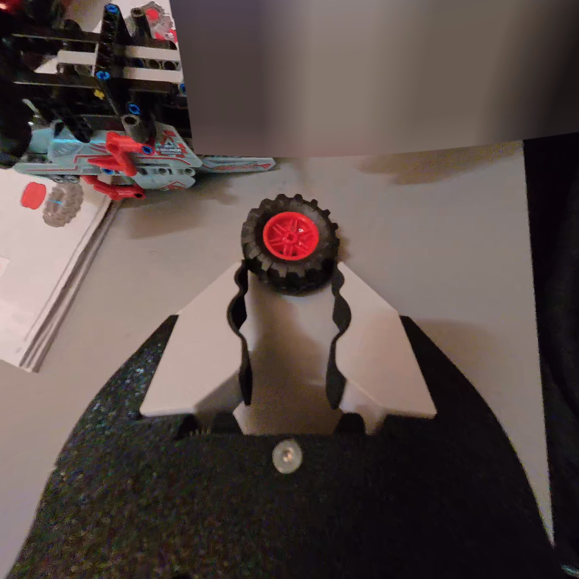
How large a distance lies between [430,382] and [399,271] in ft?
0.299

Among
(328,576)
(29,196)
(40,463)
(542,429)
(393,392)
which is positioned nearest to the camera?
(328,576)

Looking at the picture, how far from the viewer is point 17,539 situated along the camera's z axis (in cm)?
13.8

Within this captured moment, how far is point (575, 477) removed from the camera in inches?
4.60

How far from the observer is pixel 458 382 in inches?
2.72

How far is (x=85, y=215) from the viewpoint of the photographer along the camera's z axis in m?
0.187

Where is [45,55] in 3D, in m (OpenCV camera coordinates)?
(-0.134, -0.129, 0.133)

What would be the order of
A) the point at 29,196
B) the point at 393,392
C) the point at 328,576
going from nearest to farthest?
the point at 328,576 → the point at 393,392 → the point at 29,196

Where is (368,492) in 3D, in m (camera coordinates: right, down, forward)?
(0.015, 0.038, 0.045)

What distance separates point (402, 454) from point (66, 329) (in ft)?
0.703

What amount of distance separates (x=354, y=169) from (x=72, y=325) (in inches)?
8.84

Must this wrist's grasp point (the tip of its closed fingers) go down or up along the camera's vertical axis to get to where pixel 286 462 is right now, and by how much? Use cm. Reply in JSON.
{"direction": "down", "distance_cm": 5.2}

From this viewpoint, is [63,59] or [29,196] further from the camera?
[29,196]

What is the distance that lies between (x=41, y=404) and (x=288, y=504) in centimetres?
20.0

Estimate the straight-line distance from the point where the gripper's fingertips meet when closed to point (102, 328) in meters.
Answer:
0.135

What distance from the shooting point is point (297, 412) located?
0.135m

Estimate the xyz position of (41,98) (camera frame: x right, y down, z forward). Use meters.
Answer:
(-0.117, -0.090, 0.114)

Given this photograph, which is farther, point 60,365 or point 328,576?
point 60,365

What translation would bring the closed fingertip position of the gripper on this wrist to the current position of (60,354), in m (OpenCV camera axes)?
(-0.155, 0.058, 0.012)

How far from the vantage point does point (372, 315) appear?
0.308ft

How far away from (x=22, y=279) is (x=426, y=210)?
29.0cm

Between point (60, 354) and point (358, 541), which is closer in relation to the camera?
point (358, 541)

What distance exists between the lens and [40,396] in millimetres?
159

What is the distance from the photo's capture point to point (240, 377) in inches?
2.79

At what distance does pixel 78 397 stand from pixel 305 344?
0.489 feet

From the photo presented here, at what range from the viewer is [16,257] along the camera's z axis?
0.186 metres

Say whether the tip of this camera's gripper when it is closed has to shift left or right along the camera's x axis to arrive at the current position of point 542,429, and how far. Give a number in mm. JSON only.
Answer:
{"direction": "right", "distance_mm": 123}
